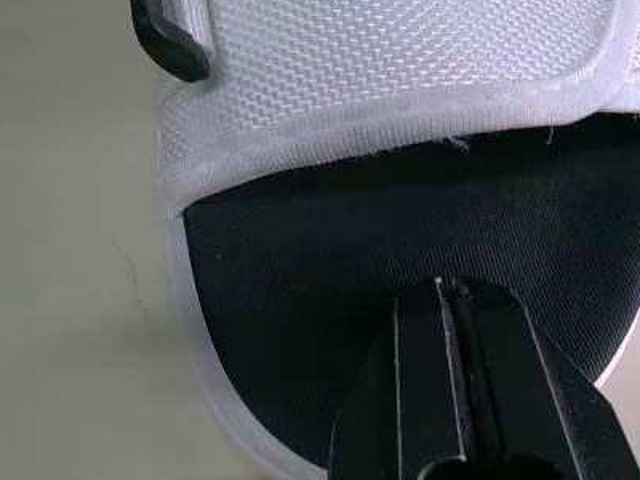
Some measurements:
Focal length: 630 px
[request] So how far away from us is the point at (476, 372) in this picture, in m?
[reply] It's about 0.068 meters away.
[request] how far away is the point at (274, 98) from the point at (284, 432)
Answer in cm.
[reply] Roughly 5.0 centimeters in a straight line.
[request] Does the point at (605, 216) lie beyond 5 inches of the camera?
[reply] no
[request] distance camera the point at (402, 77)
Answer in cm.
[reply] The camera is 8.4 centimeters from the point at (402, 77).
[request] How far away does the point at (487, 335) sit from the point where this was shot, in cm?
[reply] 7.3 centimeters.
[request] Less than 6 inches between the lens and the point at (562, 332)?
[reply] yes
